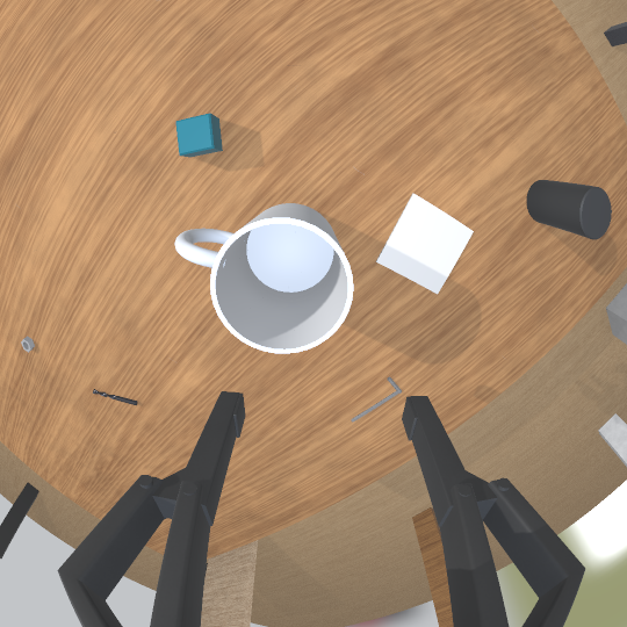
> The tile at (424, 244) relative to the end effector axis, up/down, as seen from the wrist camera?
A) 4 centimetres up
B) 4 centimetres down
A) 4 centimetres up
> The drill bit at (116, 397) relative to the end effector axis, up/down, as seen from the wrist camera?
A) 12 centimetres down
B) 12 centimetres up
A) 12 centimetres down
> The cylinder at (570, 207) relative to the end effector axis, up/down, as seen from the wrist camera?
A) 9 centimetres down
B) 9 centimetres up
B) 9 centimetres up
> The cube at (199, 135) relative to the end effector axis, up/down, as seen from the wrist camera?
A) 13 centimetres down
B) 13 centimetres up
B) 13 centimetres up
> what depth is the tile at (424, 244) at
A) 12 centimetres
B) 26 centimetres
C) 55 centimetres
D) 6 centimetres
B) 26 centimetres
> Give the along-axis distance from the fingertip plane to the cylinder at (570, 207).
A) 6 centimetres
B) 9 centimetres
B) 9 centimetres
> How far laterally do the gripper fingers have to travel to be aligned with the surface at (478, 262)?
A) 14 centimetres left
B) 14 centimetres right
B) 14 centimetres right
